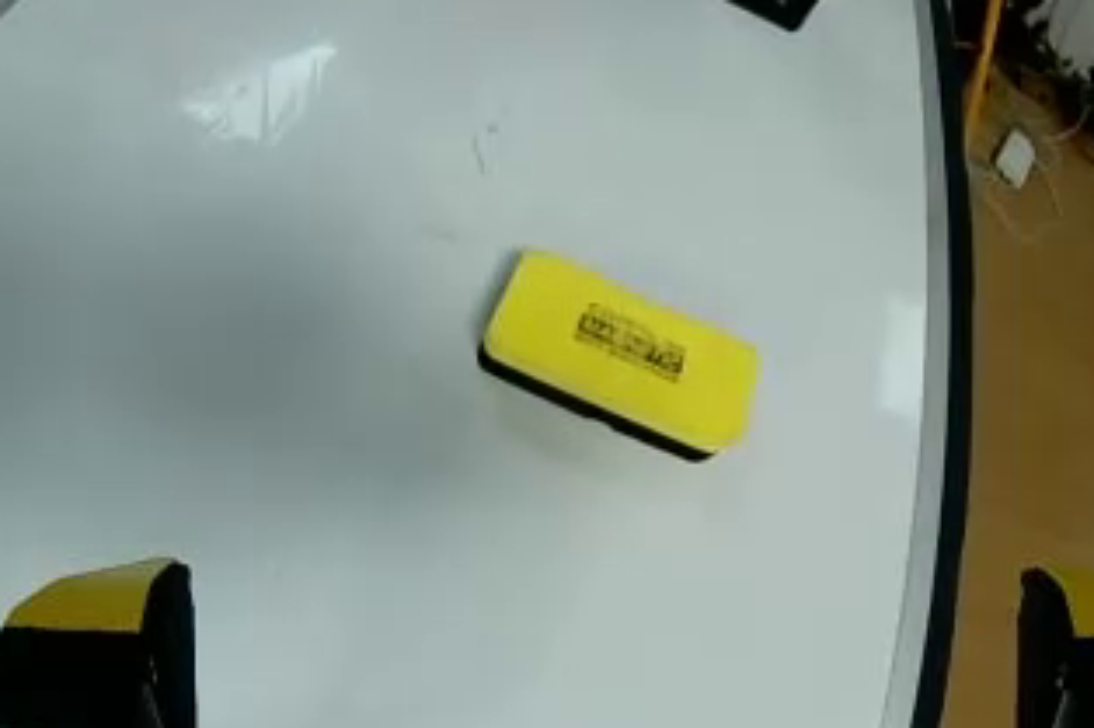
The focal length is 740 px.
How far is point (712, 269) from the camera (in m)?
0.356
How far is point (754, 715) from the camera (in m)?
0.250
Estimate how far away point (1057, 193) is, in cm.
190.6
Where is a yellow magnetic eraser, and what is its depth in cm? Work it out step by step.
Pixel: (576, 339)
Opposite edges: (498, 302), (748, 417)
Size in the image = √((748 − 498)² + (417 − 302)²) = 275 px
Actual size ≈ 11.1 cm
Depth = focal length × actual size ÷ size in the image = 740 × 11.1 ÷ 275 = 29.9 cm
